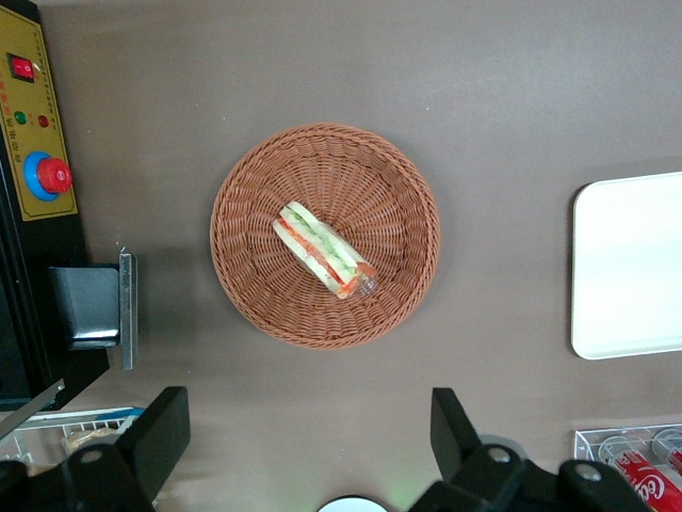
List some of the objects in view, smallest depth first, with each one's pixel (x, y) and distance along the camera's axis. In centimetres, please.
1. wrapped sandwich: [337, 265], 47.1 cm
2. wicker basket: [355, 180], 54.6 cm
3. white tray: [627, 300], 59.9 cm
4. red soda bottle: [618, 452], 64.5 cm
5. white wire basket: [42, 442], 67.1 cm

